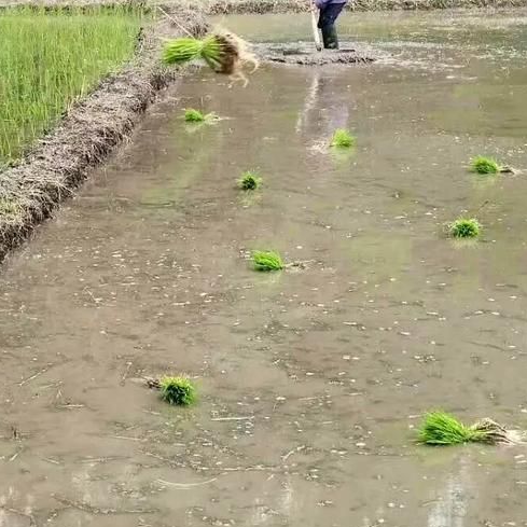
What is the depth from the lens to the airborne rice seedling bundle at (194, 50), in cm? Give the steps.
Edge pixels: (161, 50), (221, 53)
Real size across the line of sight ~ 29.1 cm
Apparent size = sqrt((221 - 161)**2 + (53 - 50)**2) = 60 px
Focal length ~ 1270 px
Distance from the camera = focal length * real size / apparent size = 1270 * 29.1 / 60 = 616.0 cm
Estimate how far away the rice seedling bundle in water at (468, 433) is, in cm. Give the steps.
Edge pixels: (418, 431), (507, 432)
Real size across the line of sight ~ 24.0 cm
Apparent size = sqrt((507 - 418)**2 + (432 - 431)**2) = 89 px
Distance from the camera = focal length * real size / apparent size = 1270 * 24.0 / 89 = 342.5 cm
